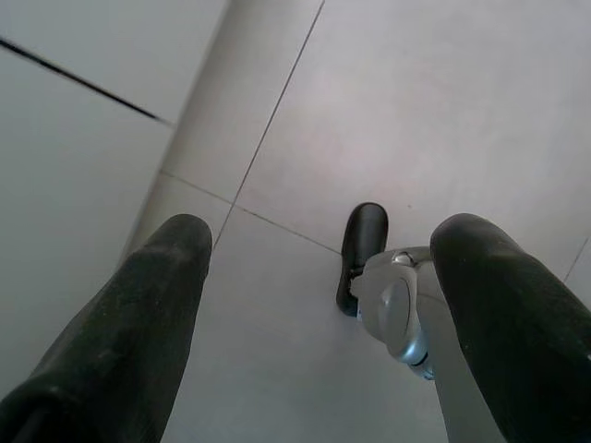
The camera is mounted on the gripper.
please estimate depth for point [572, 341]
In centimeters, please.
Close to 5.7 cm.
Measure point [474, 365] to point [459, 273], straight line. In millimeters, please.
20 mm or so.
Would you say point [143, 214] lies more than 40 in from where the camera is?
no
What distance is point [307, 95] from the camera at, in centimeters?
It's roughly 60.9 cm from the lens.
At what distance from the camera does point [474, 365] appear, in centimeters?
Its depth is about 8.1 cm.
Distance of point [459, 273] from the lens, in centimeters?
Close to 8.7 cm.
